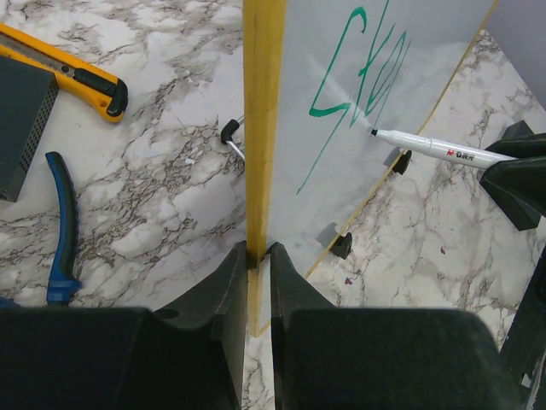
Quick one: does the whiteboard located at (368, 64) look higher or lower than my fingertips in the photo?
Higher.
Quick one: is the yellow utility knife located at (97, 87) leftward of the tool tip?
Yes.
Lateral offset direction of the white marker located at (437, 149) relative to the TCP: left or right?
Right.
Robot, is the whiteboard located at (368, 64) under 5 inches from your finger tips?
Yes.
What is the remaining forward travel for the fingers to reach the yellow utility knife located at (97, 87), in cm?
~16.7 centimeters.
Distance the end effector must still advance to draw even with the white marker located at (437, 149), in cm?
~5.8 centimeters.
